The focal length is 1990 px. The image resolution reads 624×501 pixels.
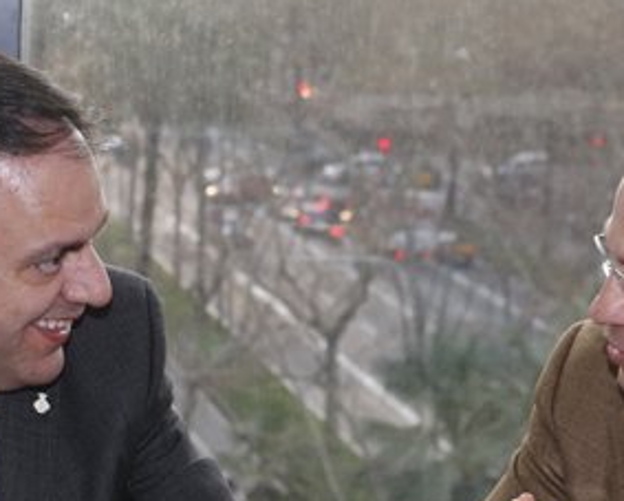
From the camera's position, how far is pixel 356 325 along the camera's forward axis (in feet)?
13.5

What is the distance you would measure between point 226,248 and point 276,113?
0.30 metres

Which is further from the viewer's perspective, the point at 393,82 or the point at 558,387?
the point at 393,82

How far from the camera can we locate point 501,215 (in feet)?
13.4

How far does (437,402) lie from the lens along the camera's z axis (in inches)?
162

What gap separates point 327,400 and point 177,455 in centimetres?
130

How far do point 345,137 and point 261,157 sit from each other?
0.18m

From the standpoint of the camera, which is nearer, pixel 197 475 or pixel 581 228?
pixel 197 475

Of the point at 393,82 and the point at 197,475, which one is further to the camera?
the point at 393,82

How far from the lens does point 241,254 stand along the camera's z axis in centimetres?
408

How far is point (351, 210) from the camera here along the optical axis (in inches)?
161

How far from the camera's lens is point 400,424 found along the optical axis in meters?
4.12

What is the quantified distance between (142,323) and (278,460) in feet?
4.21

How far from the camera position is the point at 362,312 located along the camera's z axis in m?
4.11

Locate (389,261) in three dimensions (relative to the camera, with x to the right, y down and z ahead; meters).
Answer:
(0.16, 0.02, 4.10)

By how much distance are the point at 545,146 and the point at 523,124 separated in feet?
0.21

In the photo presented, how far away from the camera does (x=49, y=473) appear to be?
270 centimetres

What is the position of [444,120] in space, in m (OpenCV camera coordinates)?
(0.27, -0.26, 4.06)

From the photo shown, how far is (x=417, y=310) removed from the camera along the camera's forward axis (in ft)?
13.5

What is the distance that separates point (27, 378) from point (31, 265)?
0.17 meters

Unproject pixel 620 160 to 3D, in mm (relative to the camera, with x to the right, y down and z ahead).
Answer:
(630, -184, 4073)
